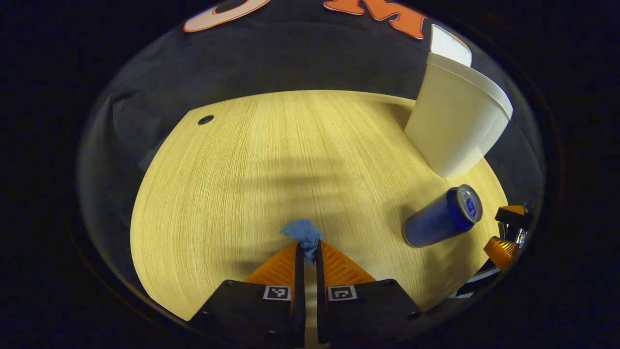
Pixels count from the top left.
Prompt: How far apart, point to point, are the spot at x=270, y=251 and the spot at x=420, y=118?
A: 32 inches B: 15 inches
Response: B

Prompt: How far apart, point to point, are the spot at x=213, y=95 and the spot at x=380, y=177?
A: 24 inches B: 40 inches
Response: A

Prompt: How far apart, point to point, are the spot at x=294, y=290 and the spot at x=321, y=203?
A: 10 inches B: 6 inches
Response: B

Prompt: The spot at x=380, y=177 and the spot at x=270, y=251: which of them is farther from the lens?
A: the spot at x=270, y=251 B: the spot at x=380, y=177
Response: B

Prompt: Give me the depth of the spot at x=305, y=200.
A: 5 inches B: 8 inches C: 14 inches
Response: B

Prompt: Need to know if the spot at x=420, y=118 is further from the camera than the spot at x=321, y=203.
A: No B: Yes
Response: B

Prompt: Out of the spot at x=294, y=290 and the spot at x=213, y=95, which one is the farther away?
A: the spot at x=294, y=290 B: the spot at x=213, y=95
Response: B

